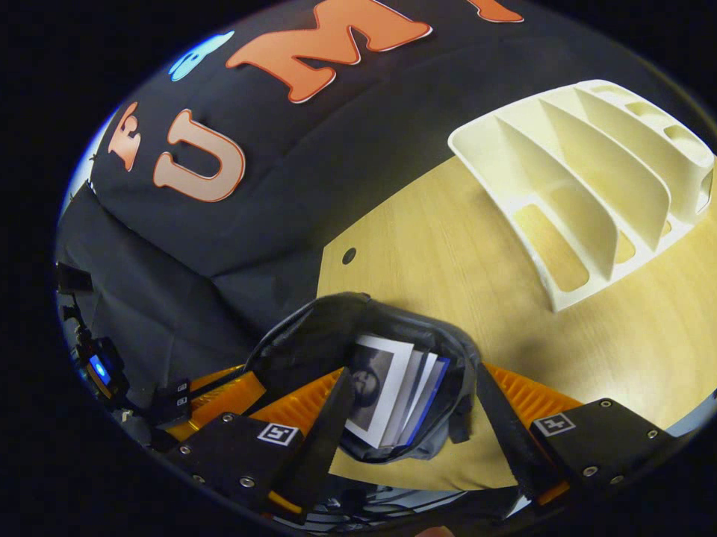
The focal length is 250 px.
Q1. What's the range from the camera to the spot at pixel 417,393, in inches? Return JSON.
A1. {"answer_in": 9.6}

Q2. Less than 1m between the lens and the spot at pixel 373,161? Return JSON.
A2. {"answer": true}

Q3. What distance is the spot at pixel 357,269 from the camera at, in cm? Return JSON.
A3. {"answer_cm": 61.3}

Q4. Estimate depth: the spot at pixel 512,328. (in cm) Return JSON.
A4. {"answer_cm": 24.8}

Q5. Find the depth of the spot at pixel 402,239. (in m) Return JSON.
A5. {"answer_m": 0.531}

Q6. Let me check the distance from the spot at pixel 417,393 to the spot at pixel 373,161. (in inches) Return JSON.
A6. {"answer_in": 22.4}

